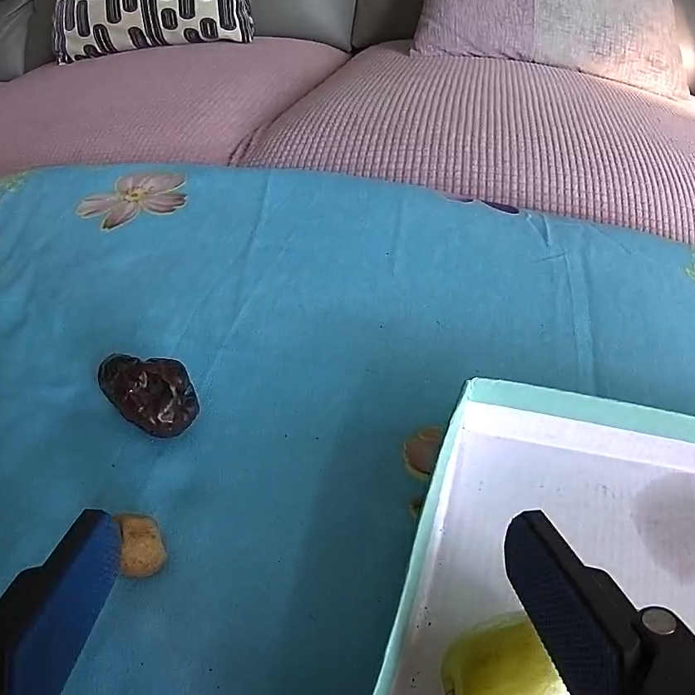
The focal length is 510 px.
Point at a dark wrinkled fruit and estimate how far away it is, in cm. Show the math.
Location: (152, 394)
Opposite edges: (145, 431), (151, 358)
Size in pixels = sqrt((151 - 145)^2 + (431 - 358)^2) = 73 px
Actual size: about 3.0 cm
Distance = focal length * actual size / size in pixels = 510 * 3.0 / 73 = 21.0 cm
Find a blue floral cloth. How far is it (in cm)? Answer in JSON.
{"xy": [327, 312], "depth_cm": 25.7}
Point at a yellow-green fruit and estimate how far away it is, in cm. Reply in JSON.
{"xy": [503, 687], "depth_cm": 10.9}
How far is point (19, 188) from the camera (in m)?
0.378
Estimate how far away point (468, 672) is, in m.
0.116
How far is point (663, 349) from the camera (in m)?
0.224
